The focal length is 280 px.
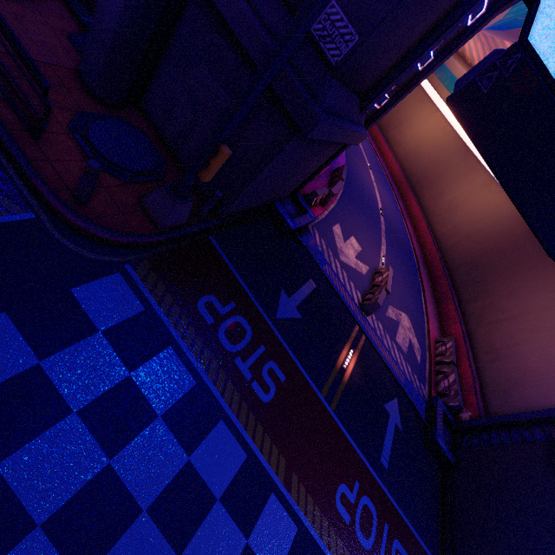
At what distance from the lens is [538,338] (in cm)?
1436

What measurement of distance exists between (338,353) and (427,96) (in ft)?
126

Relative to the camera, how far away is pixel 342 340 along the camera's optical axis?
10117 millimetres

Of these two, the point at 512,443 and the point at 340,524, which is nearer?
the point at 340,524

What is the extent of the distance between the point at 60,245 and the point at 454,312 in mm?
21630

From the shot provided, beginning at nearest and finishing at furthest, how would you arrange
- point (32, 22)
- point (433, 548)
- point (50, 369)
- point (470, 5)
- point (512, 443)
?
point (50, 369) → point (470, 5) → point (32, 22) → point (433, 548) → point (512, 443)

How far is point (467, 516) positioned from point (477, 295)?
14.8m

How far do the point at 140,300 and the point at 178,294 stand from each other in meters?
0.86

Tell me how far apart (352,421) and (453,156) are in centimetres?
3221

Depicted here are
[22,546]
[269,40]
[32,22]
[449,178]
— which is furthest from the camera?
[449,178]

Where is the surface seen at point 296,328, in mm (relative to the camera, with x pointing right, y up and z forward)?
(579, -1575, 8617)

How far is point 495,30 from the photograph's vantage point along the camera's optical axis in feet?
49.1

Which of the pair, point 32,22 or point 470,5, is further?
point 32,22

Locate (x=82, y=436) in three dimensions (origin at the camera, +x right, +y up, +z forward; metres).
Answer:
(-2.88, -2.36, 4.11)

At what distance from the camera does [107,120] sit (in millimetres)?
6863

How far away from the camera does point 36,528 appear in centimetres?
343

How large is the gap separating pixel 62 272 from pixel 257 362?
176 inches

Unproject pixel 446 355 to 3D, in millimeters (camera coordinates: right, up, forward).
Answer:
(9222, -4291, 15172)

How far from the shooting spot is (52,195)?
5.22 m

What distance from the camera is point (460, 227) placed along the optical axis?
993 inches

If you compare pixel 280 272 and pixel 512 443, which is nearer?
pixel 280 272

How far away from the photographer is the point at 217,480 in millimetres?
5082

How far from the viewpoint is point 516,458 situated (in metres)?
9.63
